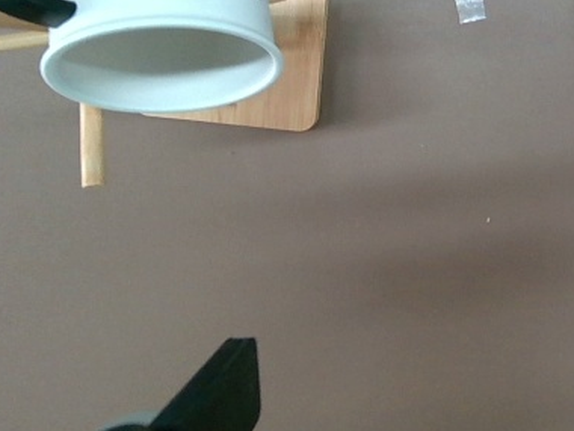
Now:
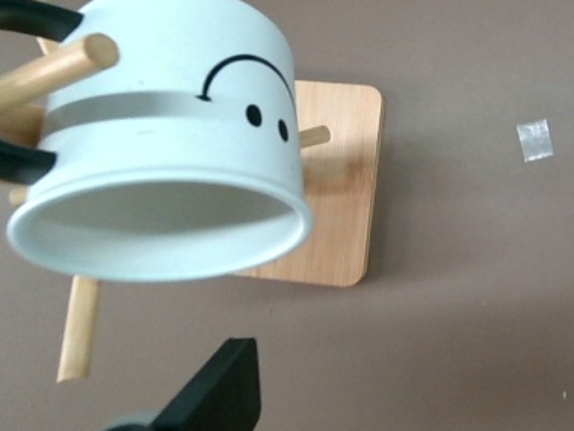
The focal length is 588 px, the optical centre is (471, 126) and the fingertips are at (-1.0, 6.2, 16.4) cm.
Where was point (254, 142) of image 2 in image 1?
out of view
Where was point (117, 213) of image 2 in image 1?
[125, 55]
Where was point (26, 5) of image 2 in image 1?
out of view
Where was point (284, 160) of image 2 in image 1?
[259, 13]
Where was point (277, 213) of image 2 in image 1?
[254, 57]
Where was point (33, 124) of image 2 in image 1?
out of view
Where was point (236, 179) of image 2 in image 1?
[224, 27]
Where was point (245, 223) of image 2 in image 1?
[226, 65]
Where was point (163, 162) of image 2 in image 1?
[165, 12]
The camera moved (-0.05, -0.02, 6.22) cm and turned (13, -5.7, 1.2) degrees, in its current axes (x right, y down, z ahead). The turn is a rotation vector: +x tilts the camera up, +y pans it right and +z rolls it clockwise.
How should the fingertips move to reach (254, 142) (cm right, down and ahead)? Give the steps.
Match in image 1: out of view, so can't triangulate
Depth by eye ~ 20.6 cm
Right of the camera = (x - centre x) * depth / focal length = (254 - 471) * 20.6 / 588 = -7.6 cm
Down from the camera = (y - centre y) * depth / focal length = (142 - 126) * 20.6 / 588 = 0.6 cm
From the fingertips = (right, down, depth) - fingertips = (-7.6, 0.6, 20.6) - (-1.0, 6.2, 16.4) = (-6.6, -5.6, 4.2) cm
Between the fingers? no
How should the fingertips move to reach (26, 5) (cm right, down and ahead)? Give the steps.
Match in image 1: out of view, so can't triangulate
Depth by eye ~ 19.7 cm
Right of the camera ~ -15.1 cm
Down from the camera ~ -4.1 cm
From the fingertips = (right, down, depth) - fingertips = (-15.1, -4.1, 19.7) - (-1.0, 6.2, 16.4) = (-14.1, -10.3, 3.3) cm
Between the fingers? no
